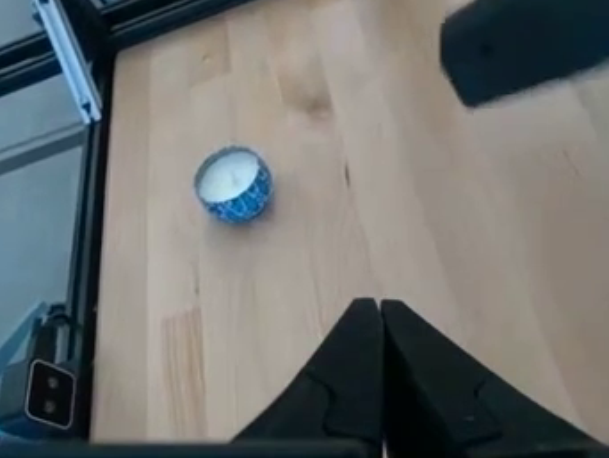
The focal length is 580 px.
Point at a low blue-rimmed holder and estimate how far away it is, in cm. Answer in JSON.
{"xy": [234, 175], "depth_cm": 47.4}
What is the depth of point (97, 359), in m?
0.461
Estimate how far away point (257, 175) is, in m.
0.464
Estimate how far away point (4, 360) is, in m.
1.434
